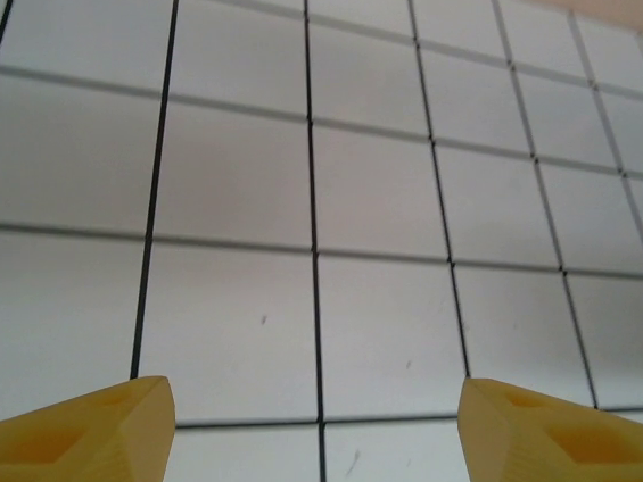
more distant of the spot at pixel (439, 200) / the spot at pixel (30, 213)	The spot at pixel (439, 200)
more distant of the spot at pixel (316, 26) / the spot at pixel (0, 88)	The spot at pixel (316, 26)
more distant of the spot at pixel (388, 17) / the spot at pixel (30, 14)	The spot at pixel (388, 17)
